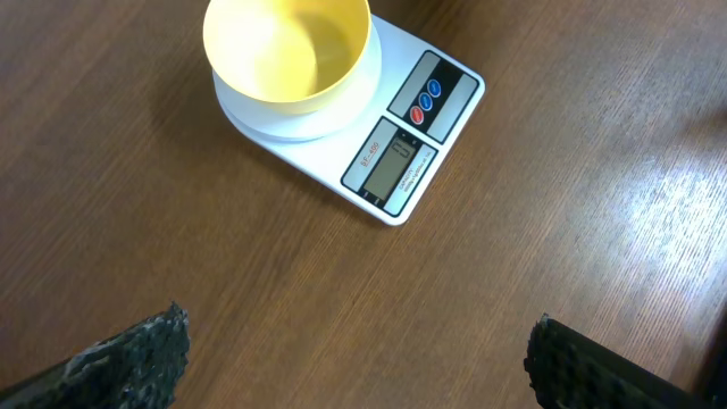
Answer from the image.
- the depth at point column 517, row 216?
- 30.8 cm
- So how far away from us is point column 228, row 275 in this picture?
- 30.8 cm
- Depth to point column 109, row 318, please.
- 30.5 cm
